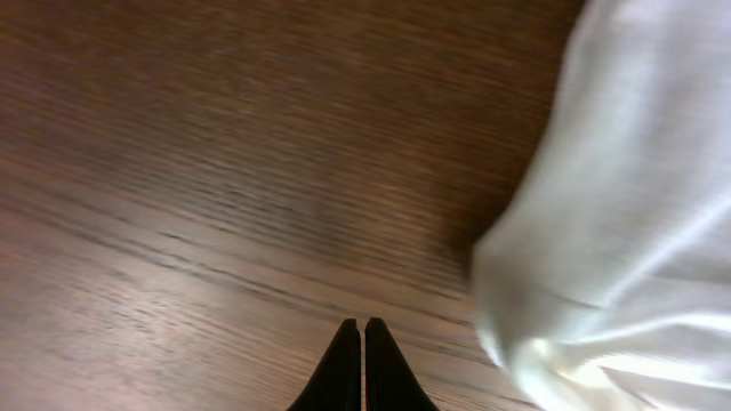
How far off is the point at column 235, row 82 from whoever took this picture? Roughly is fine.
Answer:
11 centimeters
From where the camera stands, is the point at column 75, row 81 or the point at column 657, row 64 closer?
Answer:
the point at column 657, row 64
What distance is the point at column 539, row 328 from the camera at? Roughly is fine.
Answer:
11 centimeters
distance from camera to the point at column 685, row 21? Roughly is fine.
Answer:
9 centimeters
